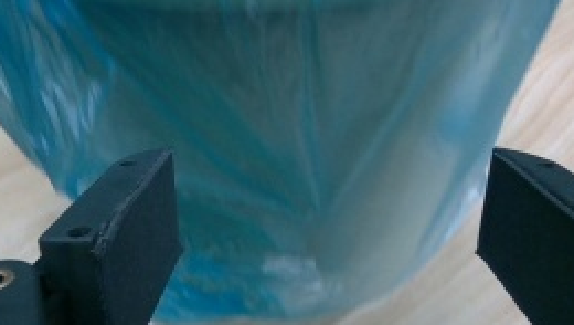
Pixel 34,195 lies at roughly 31.1 centimetres from the camera.
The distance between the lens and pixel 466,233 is 29.2 centimetres.
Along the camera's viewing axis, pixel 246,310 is 23.7 centimetres out.
